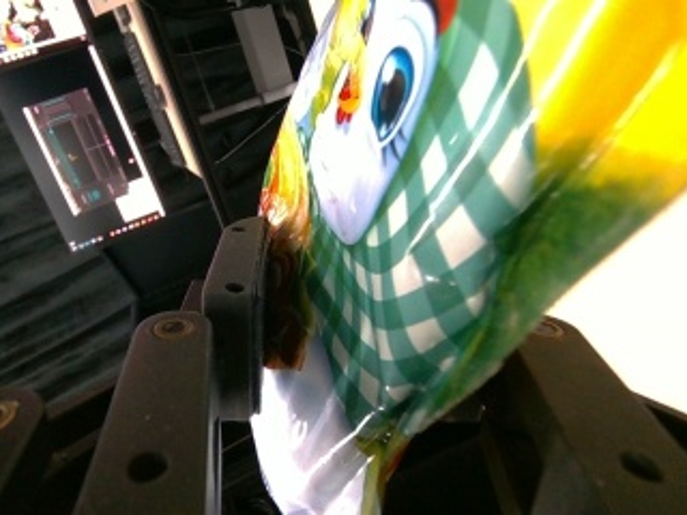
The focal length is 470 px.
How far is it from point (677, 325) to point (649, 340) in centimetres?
2.5

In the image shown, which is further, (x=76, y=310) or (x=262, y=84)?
(x=76, y=310)

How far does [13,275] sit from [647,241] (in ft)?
7.713

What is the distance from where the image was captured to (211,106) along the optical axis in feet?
5.270

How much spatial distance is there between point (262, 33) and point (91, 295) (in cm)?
140.8

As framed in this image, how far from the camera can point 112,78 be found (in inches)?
59.19

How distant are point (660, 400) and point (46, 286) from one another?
2.308 metres

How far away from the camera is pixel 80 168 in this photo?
5.052ft

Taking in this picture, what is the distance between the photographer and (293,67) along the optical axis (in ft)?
5.589

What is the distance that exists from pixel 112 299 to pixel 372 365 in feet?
7.687

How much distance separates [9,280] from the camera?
6.406ft

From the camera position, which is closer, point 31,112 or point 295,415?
point 295,415

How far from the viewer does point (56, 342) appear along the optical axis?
210.5cm

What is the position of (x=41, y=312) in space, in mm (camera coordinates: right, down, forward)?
(-1404, 255, 2040)

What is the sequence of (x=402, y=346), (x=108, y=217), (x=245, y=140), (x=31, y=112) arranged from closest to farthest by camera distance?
1. (x=402, y=346)
2. (x=31, y=112)
3. (x=108, y=217)
4. (x=245, y=140)

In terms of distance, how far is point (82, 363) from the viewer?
217.7 cm

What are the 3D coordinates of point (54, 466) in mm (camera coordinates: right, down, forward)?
(-40, 29, 61)

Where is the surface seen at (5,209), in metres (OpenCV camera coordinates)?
(-1.452, -0.208, 1.866)

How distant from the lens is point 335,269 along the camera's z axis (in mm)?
83

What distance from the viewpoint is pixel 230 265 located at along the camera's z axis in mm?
93

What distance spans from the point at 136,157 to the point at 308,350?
1.712 metres

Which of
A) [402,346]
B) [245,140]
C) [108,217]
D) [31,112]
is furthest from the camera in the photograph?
[245,140]

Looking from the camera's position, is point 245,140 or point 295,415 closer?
point 295,415
